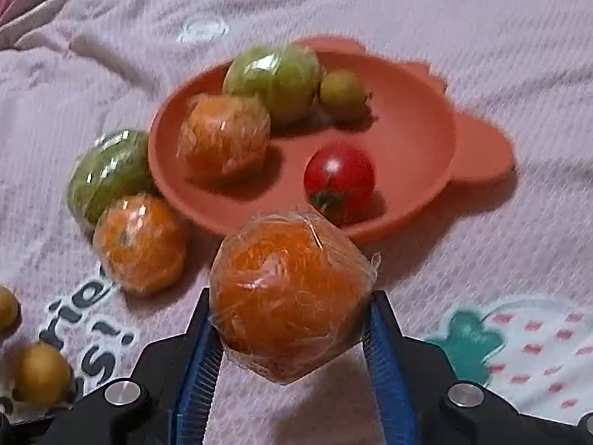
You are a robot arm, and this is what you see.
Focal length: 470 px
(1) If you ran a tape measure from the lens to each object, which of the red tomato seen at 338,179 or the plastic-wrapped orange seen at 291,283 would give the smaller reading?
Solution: the plastic-wrapped orange
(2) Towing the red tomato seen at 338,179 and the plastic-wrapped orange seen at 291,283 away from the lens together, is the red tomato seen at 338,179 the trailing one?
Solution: no
